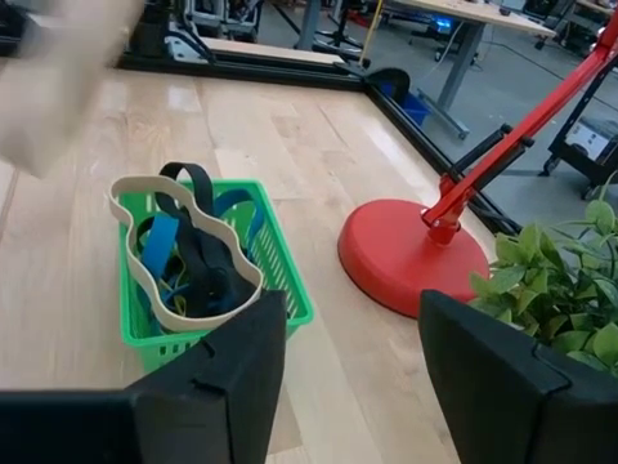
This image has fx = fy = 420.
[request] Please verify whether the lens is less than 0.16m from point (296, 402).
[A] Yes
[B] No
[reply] B
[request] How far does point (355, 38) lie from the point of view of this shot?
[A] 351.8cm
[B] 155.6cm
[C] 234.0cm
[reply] A
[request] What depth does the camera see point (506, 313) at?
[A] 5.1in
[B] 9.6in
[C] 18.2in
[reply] B
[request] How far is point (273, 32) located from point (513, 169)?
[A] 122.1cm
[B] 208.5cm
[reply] B
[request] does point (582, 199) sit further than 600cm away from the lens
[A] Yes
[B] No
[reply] B
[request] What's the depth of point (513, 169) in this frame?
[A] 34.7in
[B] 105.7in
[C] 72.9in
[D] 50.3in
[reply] B
